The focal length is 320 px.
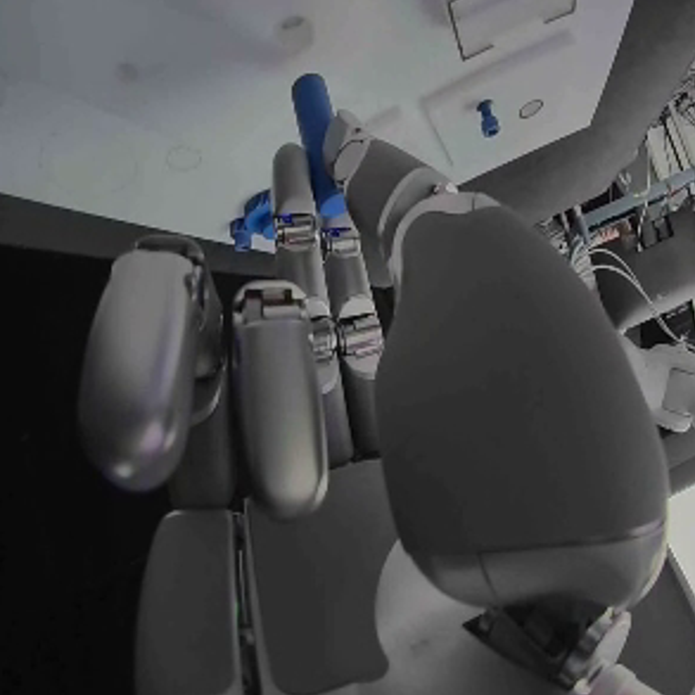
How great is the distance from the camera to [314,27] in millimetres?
119

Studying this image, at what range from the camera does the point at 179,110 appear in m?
0.14

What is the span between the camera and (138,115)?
5.35 inches

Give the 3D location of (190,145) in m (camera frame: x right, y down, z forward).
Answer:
(-0.103, -0.095, 0.173)

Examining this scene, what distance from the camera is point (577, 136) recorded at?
0.28 m

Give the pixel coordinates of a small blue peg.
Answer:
(311, 126)

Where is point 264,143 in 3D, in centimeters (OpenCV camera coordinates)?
(-5.9, -10.6, 19.3)

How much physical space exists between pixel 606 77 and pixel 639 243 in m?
1.45

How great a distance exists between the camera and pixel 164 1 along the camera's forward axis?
0.09m

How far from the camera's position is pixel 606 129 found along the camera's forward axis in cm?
26.6

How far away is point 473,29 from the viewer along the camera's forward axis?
4.63 inches

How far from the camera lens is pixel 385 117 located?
194mm

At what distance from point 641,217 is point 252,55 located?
1674 millimetres

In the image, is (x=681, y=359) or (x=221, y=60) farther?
(x=681, y=359)

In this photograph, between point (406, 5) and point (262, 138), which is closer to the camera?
point (406, 5)

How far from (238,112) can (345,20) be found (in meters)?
0.08

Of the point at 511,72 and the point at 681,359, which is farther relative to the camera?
the point at 681,359

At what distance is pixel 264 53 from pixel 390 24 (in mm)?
65
